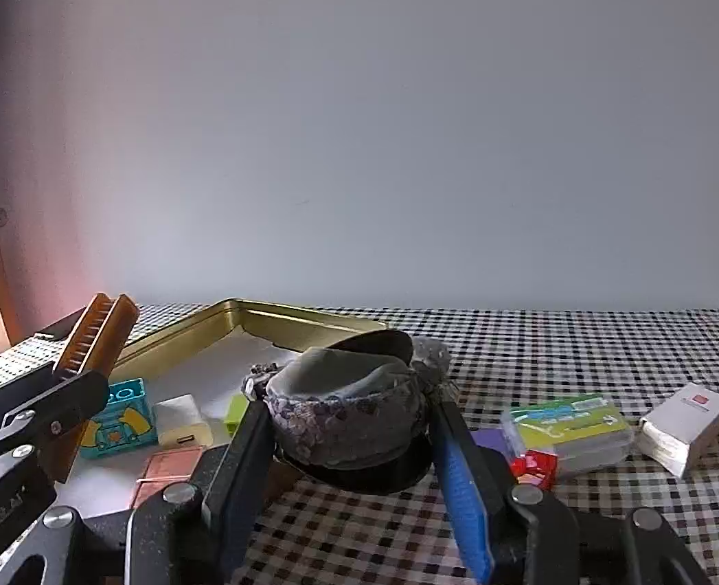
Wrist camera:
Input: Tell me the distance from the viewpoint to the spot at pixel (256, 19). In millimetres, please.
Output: 469
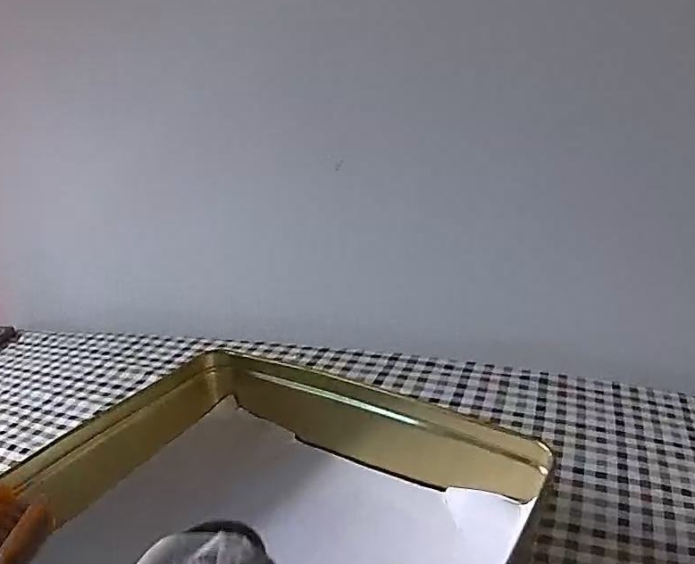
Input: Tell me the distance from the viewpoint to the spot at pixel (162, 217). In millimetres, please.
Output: 459
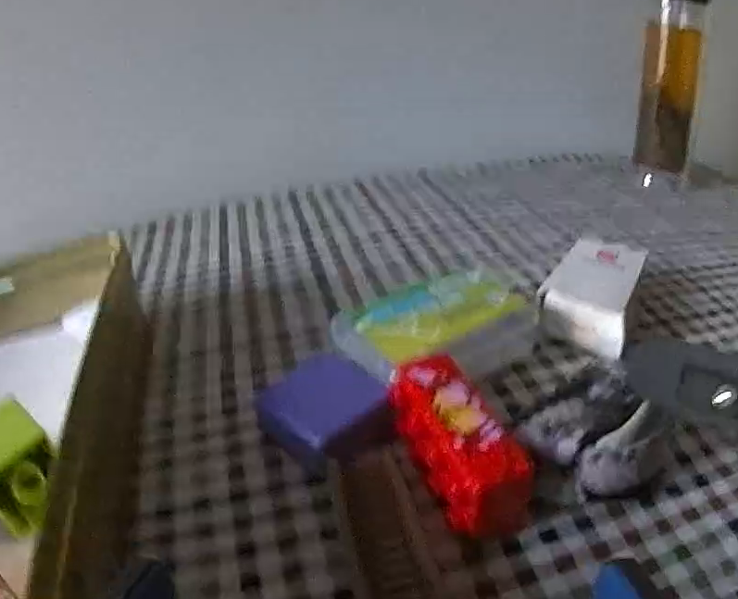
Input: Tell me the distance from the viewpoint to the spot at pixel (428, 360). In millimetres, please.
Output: 195
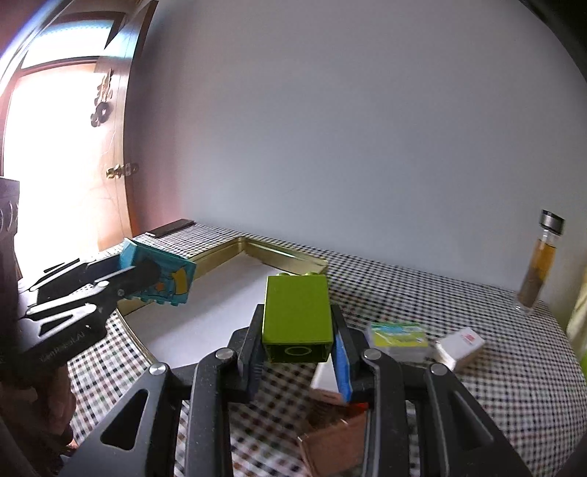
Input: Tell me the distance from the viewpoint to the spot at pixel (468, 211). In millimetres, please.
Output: 372
